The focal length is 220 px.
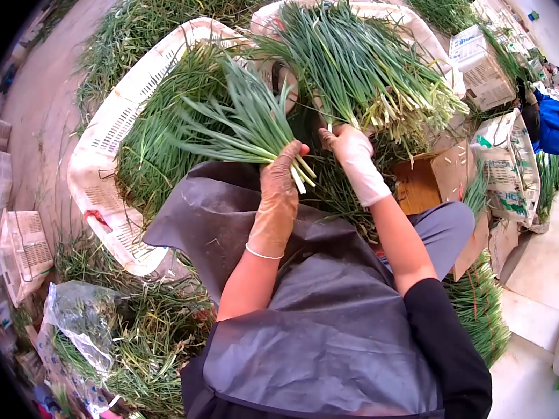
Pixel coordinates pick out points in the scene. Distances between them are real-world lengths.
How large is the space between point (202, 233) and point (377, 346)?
291mm

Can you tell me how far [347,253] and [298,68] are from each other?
0.452 metres

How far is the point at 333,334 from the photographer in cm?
21.4

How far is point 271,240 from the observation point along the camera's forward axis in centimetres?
33.9

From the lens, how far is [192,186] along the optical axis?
1.040 feet

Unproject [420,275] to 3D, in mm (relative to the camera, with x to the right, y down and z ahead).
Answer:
(247, 118, 307)

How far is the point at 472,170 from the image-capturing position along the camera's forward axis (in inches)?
22.25

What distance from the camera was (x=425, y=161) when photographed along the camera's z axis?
627mm

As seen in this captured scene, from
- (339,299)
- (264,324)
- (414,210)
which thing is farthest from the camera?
(414,210)

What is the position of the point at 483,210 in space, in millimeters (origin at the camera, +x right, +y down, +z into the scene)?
(820, 1, 572)

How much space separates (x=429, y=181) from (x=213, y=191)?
72.4cm

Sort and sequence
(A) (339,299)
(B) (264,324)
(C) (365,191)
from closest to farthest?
(B) (264,324)
(A) (339,299)
(C) (365,191)

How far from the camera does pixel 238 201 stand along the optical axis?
0.370 metres

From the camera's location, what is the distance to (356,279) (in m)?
0.311

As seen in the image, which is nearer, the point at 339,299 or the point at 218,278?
the point at 339,299

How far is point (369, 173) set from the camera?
363 mm

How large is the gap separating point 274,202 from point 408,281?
0.894 ft

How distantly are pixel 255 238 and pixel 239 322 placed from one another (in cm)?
13.6

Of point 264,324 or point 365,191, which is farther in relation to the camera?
point 365,191

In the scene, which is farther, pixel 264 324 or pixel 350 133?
pixel 350 133

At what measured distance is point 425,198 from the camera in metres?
0.703

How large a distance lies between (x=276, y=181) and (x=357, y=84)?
0.317 m

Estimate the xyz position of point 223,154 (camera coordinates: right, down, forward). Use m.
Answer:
(-0.098, -0.096, 0.359)
